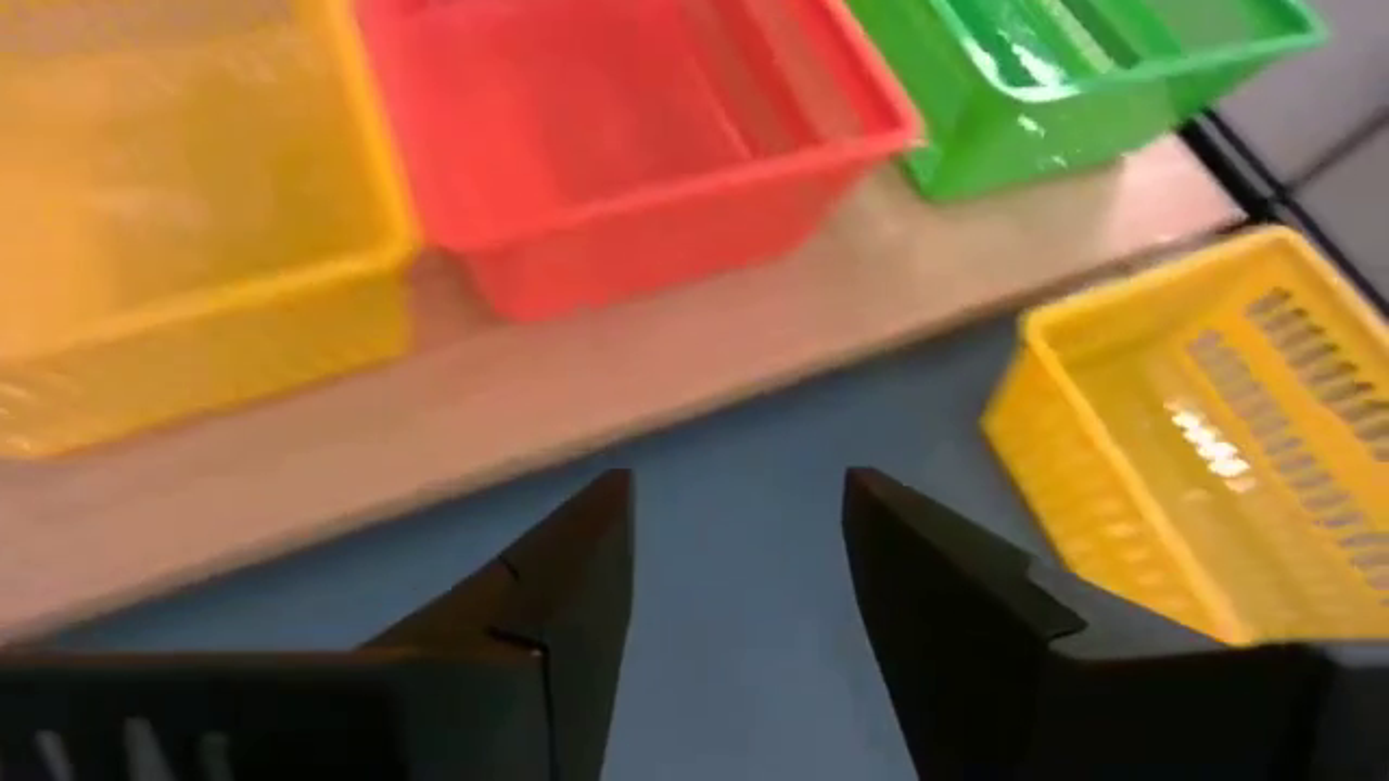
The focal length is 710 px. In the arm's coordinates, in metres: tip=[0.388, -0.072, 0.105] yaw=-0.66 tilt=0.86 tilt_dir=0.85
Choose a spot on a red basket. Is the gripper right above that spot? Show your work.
Red basket: at (639, 137)
Going straight down, the gripper lands at: (703, 629)
Error right in the picture ≈ -0.024 m
Error up in the picture ≈ 0.157 m
Picture right, in the arm's axes = (cos(yaw), sin(yaw)) = (cos(-0.66), sin(-0.66)) = (0.790, -0.613)
Picture up, in the arm's axes = (-sin(yaw), cos(yaw)) = (0.613, 0.790)
Move = error right × picture right + error up × picture up = -0.024 × (0.790, -0.613) + 0.157 × (0.613, 0.790) = (0.077, 0.139) m
New position = tip + move = (0.388, -0.072) + (0.077, 0.139) = (0.465, 0.067) m
Distance to move = √(0.077² + 0.139²) = 0.159 m
Lined up (within 0.02 m)? 0.159 ≥ 0.02, so no
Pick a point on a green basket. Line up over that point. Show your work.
Green basket: at (1021, 61)
Going straight down, the gripper lands at: (703, 629)
Error right in the picture ≈ 0.122 m
Error up in the picture ≈ 0.207 m
Picture right, in the arm's axes = (cos(yaw), sin(yaw)) = (cos(-0.66), sin(-0.66)) = (0.790, -0.613)
Picture up, in the arm's axes = (-sin(yaw), cos(yaw)) = (0.613, 0.790)
Move = error right × picture right + error up × picture up = 0.122 × (0.790, -0.613) + 0.207 × (0.613, 0.790) = (0.223, 0.089) m
New position = tip + move = (0.388, -0.072) + (0.223, 0.089) = (0.611, 0.017) m
Distance to move = √(0.223² + 0.089²) = 0.240 m
Lined up before the move (within 0.02 m)? 0.240 ≥ 0.02, so no
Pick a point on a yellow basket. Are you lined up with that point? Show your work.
Yellow basket: at (1188, 413)
Going straight down, the gripper lands at: (703, 629)
Error right in the picture ≈ 0.176 m
Error up in the picture ≈ 0.077 m
Picture right, in the arm's axes = (cos(yaw), sin(yaw)) = (cos(-0.66), sin(-0.66)) = (0.790, -0.613)
Picture up, in the arm's axes = (-sin(yaw), cos(yaw)) = (0.613, 0.790)
Move = error right × picture right + error up × picture up = 0.176 × (0.790, -0.613) + 0.077 × (0.613, 0.790) = (0.186, -0.047) m
New position = tip + move = (0.388, -0.072) + (0.186, -0.047) = (0.574, -0.119) m
Distance to move = √(0.186² + (-0.047)²) = 0.192 m
Lined up (within 0.02 m)? 0.192 ≥ 0.02, so no
